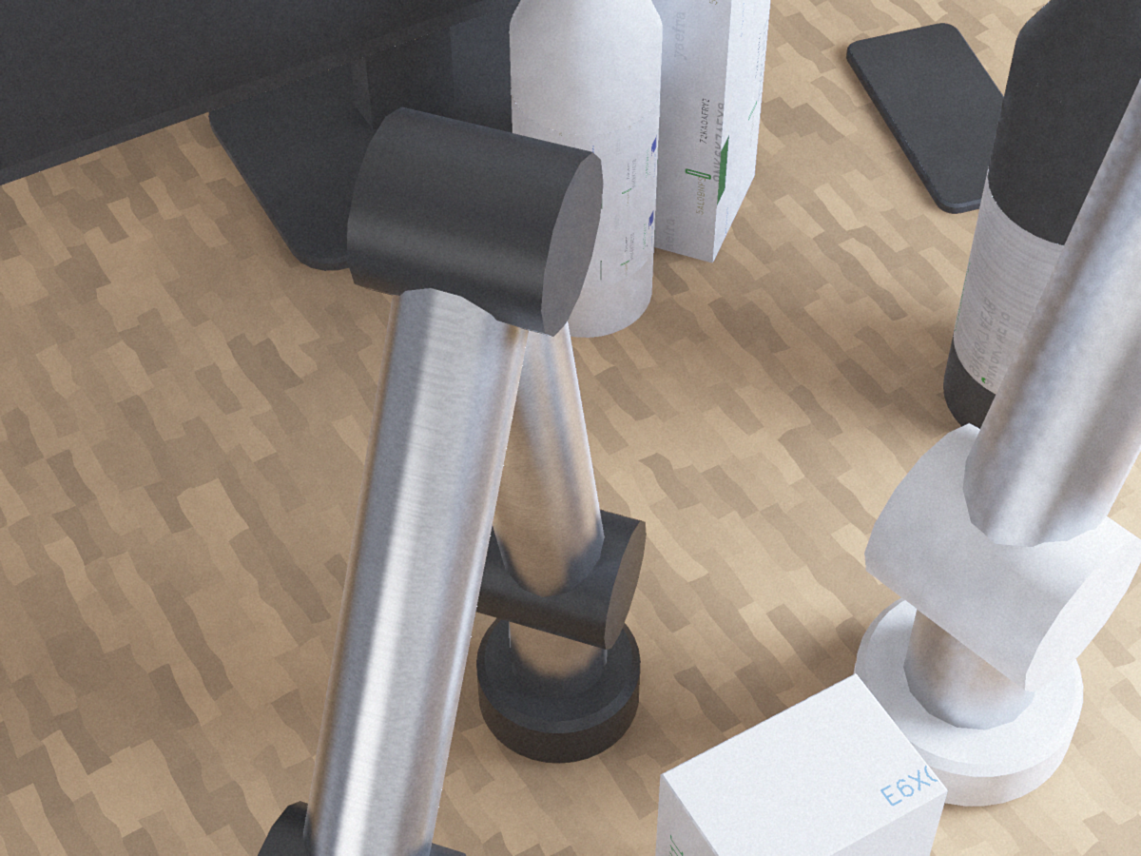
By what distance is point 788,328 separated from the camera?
1.121 metres

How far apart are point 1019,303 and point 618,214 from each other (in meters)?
0.211

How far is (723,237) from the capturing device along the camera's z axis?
1.160 meters

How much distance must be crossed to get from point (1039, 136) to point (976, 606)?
0.734 feet

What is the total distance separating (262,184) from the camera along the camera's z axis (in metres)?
1.182

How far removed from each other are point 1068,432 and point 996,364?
0.235 metres

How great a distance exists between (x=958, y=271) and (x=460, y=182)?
60.0 cm

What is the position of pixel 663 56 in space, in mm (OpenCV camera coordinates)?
(48, -194, 1051)

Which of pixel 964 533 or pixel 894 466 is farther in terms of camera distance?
pixel 894 466

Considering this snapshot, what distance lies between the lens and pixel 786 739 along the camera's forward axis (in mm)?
774

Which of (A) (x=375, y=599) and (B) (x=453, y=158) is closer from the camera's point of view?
(B) (x=453, y=158)

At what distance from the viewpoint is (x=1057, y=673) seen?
2.852ft

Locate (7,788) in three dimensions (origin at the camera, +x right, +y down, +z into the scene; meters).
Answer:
(-0.263, 0.168, 0.938)

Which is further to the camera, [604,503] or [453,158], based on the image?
[604,503]

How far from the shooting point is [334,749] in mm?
674

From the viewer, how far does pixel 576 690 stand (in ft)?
3.038

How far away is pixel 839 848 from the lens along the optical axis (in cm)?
74.4
